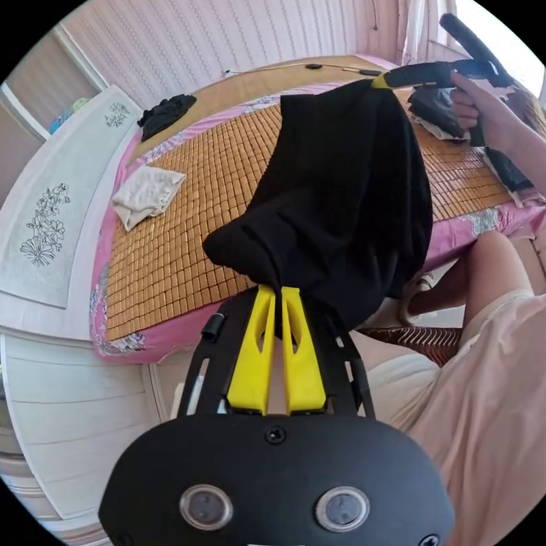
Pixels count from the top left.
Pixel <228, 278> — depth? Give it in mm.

529 mm

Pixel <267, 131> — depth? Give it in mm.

747 mm

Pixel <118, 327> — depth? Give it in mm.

581 mm

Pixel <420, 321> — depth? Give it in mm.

883 mm

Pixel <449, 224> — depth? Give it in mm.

433 mm

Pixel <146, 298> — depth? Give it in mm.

583 mm

